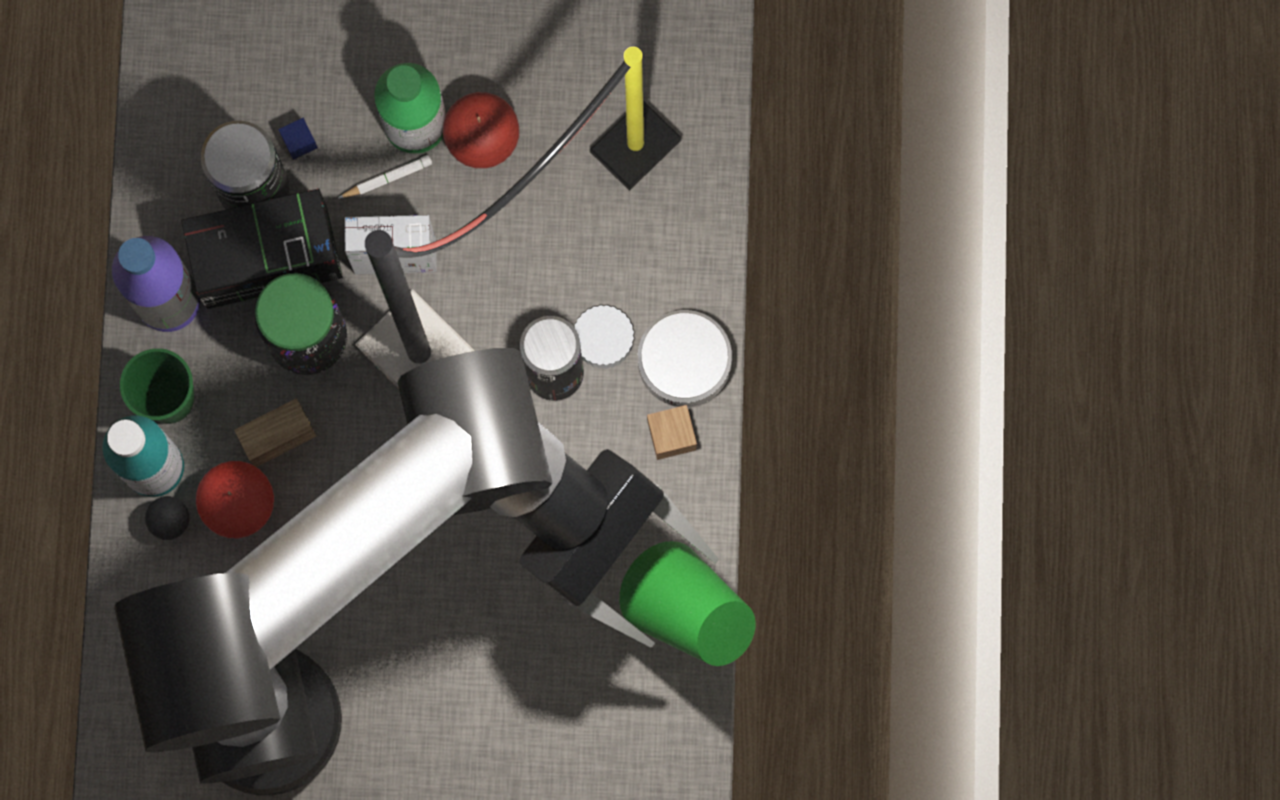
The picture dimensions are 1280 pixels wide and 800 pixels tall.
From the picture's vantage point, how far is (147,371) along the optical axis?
9.683 feet

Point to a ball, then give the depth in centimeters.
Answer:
(167, 518), 292.4 centimeters

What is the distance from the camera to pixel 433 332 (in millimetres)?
2978

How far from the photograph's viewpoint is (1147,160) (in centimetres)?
396.1

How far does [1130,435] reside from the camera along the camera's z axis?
3901mm

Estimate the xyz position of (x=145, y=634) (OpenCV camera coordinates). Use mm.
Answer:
(-363, 172, 2400)

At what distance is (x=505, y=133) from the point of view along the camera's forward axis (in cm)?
296.8

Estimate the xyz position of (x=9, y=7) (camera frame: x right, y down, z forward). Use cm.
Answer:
(-77.2, -48.1, 400.5)

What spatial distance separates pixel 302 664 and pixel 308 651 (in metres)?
0.038

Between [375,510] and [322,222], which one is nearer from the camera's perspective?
[375,510]

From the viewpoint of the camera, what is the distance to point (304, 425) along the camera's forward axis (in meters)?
2.937

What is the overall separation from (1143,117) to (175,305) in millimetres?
1495

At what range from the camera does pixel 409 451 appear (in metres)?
2.560

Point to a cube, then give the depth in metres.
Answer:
(671, 432), 2.938 metres

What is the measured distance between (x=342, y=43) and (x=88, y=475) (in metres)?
1.029

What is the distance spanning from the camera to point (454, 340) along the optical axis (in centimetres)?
297.6

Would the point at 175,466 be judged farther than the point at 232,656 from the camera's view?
Yes

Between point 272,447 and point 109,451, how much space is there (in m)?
0.159

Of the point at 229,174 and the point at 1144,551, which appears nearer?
the point at 229,174
